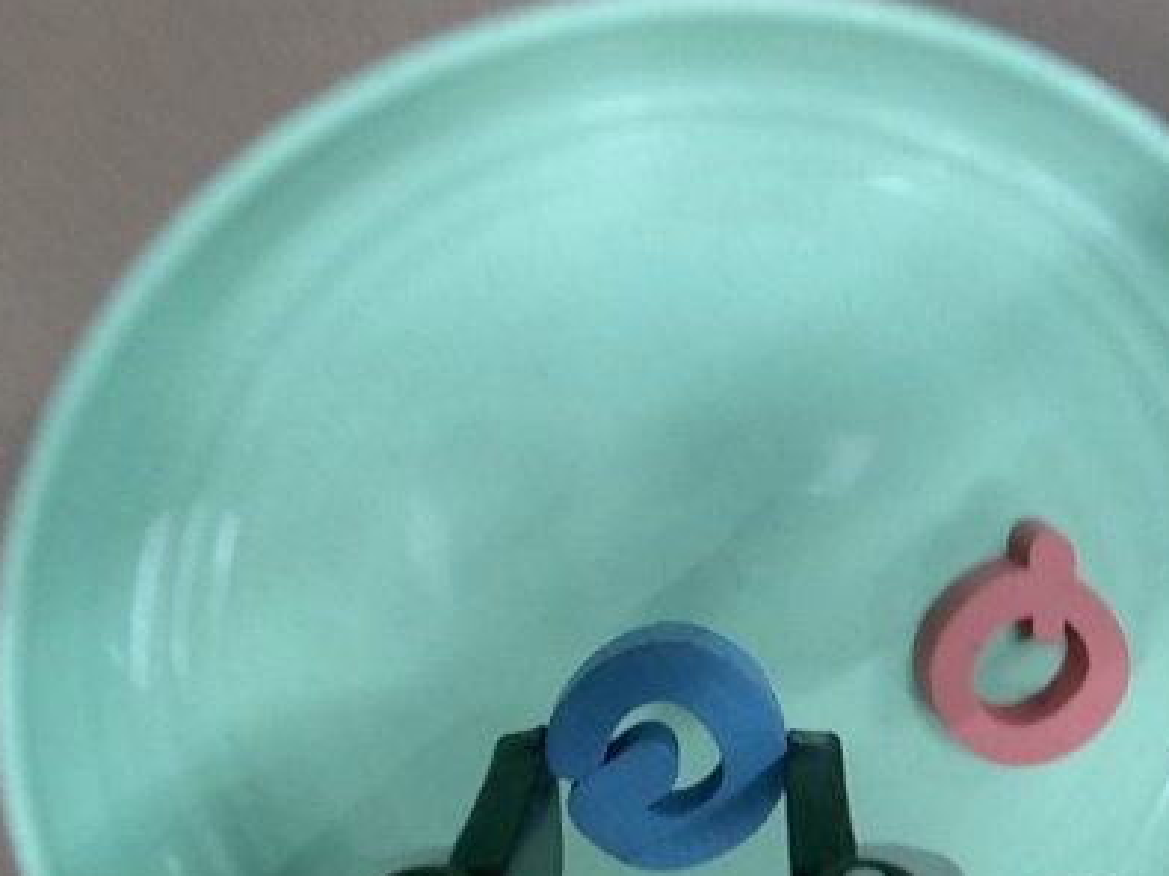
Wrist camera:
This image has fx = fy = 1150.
the round blue letter seen at (670, 747) est. width:
0.029 m
closer one (the round red letter seen at (1019, 646), the round blue letter seen at (670, 747)):
the round blue letter
